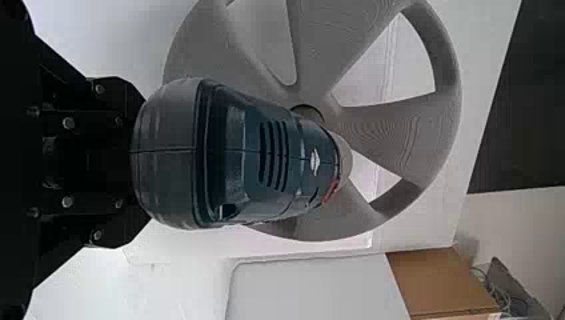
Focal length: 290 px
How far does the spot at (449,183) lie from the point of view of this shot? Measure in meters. 1.093
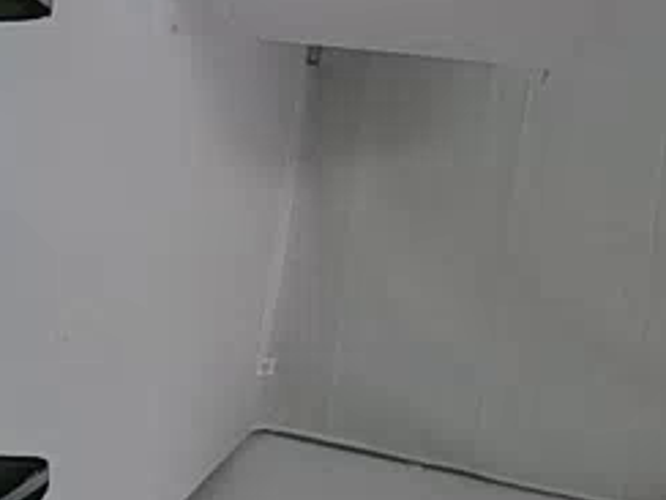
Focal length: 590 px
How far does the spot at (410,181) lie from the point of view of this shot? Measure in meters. 1.023
